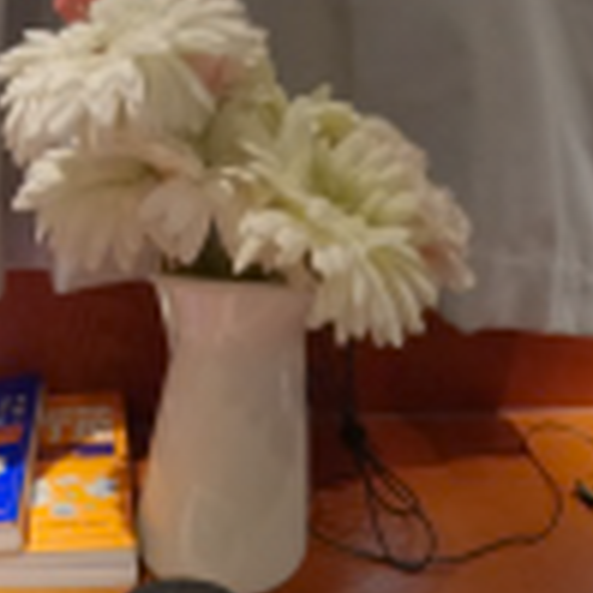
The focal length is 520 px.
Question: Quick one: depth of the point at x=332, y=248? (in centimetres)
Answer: 18.9 centimeters or so.

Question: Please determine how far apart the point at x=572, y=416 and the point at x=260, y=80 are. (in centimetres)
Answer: 68.7 centimeters or so.

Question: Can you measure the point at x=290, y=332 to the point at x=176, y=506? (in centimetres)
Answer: My estimate is 13.2 centimeters.

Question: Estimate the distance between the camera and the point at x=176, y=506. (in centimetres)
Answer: Depth: 30.4 centimeters.

